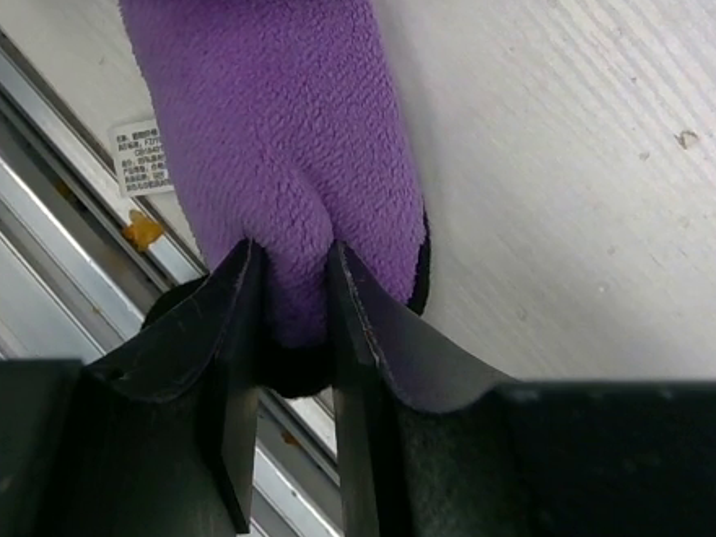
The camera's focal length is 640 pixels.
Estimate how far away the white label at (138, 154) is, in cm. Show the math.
Actual size ≈ 2.1 cm
Endpoints: (131, 123), (148, 194)
Apparent size = √((148 - 131)² + (194 - 123)²) = 73 px
Depth = focal length · actual size / apparent size = 640 · 2.1 / 73 = 18.4 cm
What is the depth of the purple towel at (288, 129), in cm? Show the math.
Actual size ≈ 5.4 cm
Endpoints: (169, 166), (395, 96)
Apparent size = √((395 - 169)² + (166 - 96)²) = 237 px
Depth = focal length · actual size / apparent size = 640 · 5.4 / 237 = 14.6 cm
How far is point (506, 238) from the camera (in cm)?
16.2
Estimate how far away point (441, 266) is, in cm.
16.7
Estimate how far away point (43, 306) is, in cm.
19.6
